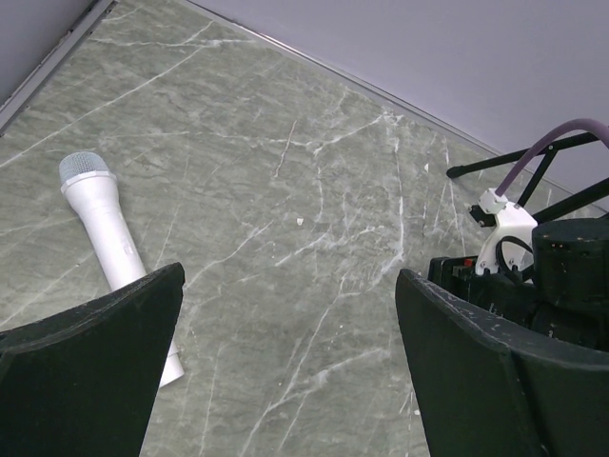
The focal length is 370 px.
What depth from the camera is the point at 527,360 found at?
62 millimetres

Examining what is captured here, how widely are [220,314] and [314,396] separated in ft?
0.423

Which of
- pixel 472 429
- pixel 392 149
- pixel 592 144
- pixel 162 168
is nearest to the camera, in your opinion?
pixel 472 429

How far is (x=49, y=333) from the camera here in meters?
0.079

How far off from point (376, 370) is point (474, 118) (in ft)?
1.563

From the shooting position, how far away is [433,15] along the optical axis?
20.60 inches

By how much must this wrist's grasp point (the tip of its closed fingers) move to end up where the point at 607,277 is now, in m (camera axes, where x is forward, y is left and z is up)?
(0.099, -0.211, -0.014)

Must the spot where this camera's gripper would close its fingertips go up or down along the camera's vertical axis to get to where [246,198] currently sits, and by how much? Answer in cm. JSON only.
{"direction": "up", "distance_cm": 5.7}

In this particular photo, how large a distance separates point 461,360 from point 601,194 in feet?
1.506

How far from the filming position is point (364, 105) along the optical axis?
599 millimetres

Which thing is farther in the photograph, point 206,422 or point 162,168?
point 162,168

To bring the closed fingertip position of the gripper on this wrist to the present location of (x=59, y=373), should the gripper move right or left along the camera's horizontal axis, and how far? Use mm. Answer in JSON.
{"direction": "left", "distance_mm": 44}

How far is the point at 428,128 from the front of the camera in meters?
0.635

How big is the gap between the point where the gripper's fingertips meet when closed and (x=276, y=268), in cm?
28.0

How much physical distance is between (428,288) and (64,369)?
9.9 centimetres

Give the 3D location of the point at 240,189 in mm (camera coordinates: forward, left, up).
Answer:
(452, 76, 50)

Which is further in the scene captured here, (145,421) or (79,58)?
(79,58)

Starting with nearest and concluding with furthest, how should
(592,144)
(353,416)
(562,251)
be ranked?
1. (562,251)
2. (353,416)
3. (592,144)

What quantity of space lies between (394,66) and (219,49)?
277 millimetres

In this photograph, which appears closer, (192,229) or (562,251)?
(562,251)

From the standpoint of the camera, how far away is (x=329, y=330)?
0.419 meters

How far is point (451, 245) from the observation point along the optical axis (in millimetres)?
542

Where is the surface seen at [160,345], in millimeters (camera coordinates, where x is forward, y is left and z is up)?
(126, 49, -39)

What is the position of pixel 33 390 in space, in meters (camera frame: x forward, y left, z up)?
(0.068, 0.050, -0.029)

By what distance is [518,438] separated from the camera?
68 mm

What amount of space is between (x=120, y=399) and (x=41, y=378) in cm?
3.5

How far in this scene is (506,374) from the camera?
0.068 m
